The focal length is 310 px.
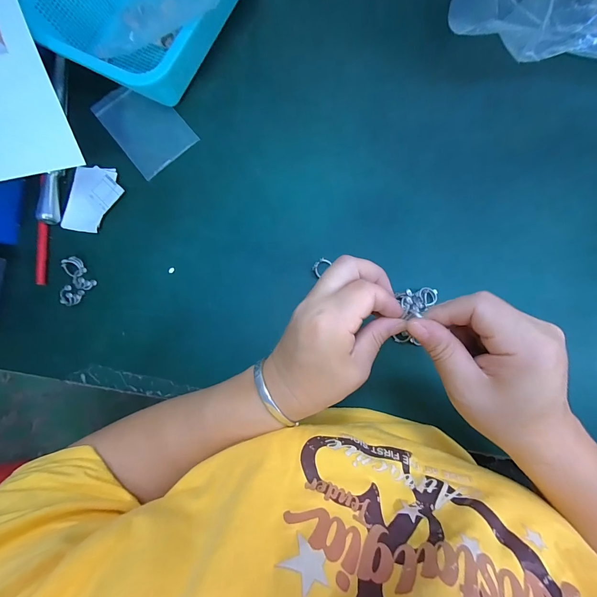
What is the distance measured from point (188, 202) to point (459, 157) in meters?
0.316

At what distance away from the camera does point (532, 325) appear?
174 millimetres

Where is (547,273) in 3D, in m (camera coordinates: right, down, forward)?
(0.262, -0.026, 0.324)

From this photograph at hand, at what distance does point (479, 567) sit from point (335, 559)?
0.071 meters

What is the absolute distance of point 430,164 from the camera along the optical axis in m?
0.352

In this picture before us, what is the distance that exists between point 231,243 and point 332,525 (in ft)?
0.917

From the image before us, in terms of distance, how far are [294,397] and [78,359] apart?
0.964ft

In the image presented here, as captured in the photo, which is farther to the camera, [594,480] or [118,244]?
[118,244]

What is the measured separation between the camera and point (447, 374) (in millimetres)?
197

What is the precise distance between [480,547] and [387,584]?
5.7 cm

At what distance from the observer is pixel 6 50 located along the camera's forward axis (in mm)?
288

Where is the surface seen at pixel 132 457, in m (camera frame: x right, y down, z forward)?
(-0.115, 0.110, 0.213)

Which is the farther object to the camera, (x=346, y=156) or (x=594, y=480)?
(x=346, y=156)

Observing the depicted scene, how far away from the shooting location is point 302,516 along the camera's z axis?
156 millimetres

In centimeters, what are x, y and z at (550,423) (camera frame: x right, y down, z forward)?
(14.4, 7.1, 17.5)

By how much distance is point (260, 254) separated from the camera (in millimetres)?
349

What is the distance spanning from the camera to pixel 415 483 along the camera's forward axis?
0.201 meters

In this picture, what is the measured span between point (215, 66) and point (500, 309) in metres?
0.415

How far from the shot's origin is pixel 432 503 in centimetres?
18.8

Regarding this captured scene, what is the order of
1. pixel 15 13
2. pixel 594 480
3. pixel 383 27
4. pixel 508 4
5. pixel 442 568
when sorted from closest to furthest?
pixel 442 568, pixel 594 480, pixel 15 13, pixel 508 4, pixel 383 27

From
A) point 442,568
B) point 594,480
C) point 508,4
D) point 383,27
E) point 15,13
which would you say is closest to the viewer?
point 442,568

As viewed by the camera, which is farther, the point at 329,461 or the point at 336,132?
the point at 336,132

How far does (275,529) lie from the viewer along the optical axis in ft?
0.479
